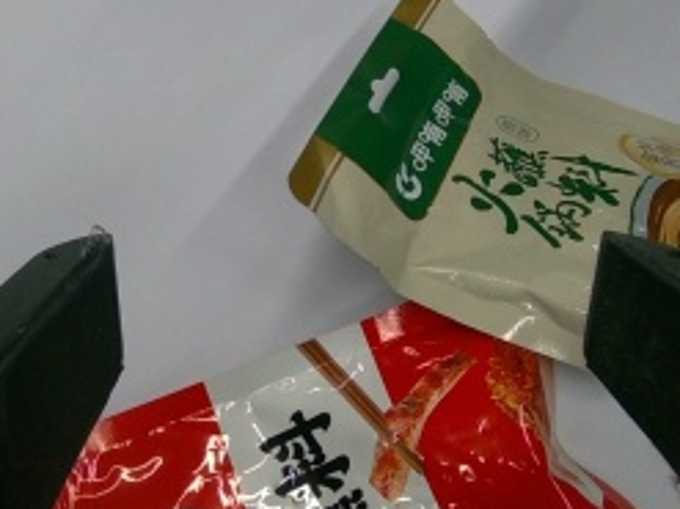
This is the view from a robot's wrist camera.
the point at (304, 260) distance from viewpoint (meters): 0.231
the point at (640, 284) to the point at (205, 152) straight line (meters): 0.196
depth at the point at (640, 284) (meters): 0.089
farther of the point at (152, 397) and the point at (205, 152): point at (205, 152)
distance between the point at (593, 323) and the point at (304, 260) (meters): 0.142
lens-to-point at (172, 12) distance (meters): 0.281
